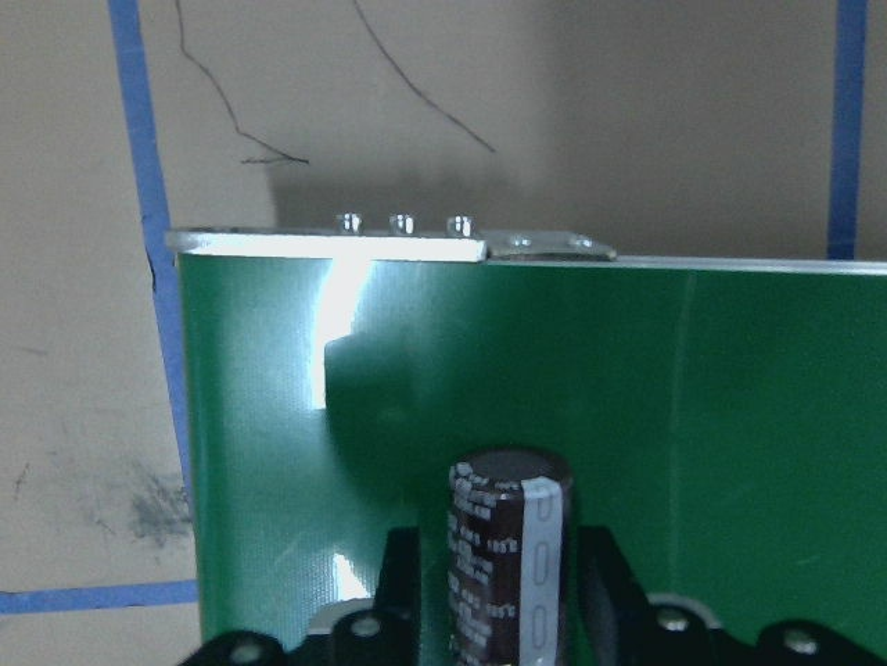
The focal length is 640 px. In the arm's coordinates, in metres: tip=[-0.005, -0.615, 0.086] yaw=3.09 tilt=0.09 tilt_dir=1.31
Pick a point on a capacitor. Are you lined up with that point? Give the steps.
Capacitor: at (509, 509)
Where the gripper would land: (496, 565)
Error right in the image ~ 0.002 m
Error up in the image ~ 0.021 m
Image right, in the arm's axes = (cos(yaw), sin(yaw)) = (cos(3.09), sin(3.09)) = (-0.999, 0.052)
Image up, in the arm's axes = (-sin(yaw), cos(yaw)) = (-0.052, -0.999)
Move = error right * image right + error up * image up = 0.002 * (-0.999, 0.052) + 0.021 * (-0.052, -0.999) = (-0.003, -0.021) m
Goal = tip + move = (-0.005, -0.615) + (-0.003, -0.021) = (-0.008, -0.636) m
Distance to move = sqrt((-0.003)**2 + (-0.021)**2) = 0.021 m
Lined up (within 0.02 m)? 0.021 >= 0.02, so no
